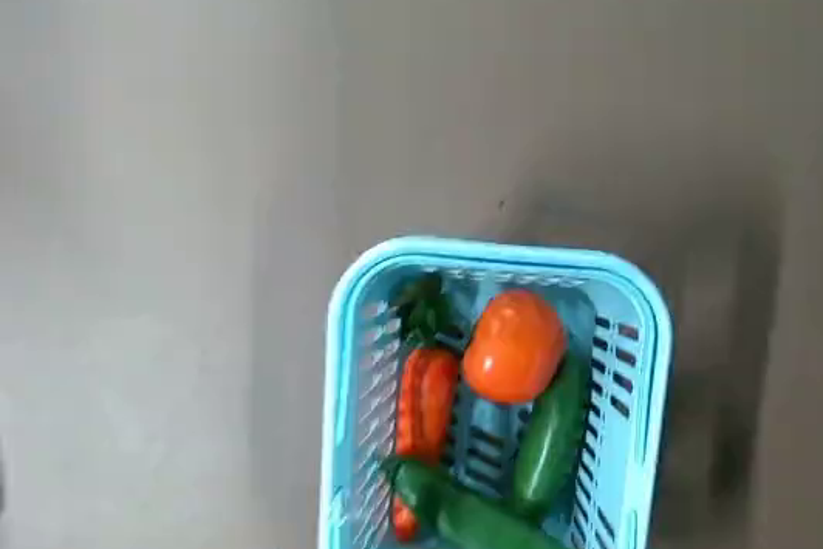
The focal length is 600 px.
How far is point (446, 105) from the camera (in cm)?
47.2
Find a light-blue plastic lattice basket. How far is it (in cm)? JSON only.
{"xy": [350, 489], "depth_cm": 37.6}
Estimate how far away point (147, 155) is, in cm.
47.3
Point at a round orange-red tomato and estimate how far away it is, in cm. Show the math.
Location: (514, 345)
Edges: (490, 400), (541, 299)
Size in pixels = sqrt((541 - 490)^2 + (400 - 299)^2) = 113 px
Actual size ≈ 8.2 cm
Depth = focal length * actual size / size in pixels = 600 * 8.2 / 113 = 43.5 cm
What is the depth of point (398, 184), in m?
0.480
